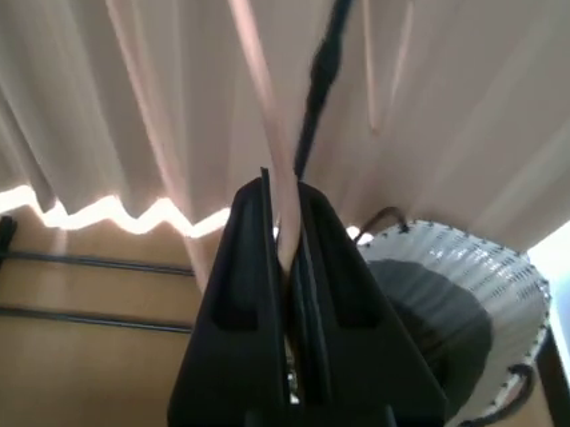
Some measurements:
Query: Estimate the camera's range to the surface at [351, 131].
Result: About 973 mm.
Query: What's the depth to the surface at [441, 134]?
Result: About 978 mm.
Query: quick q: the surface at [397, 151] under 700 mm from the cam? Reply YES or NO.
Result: NO.
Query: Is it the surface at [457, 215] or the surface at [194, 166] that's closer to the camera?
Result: The surface at [194, 166].
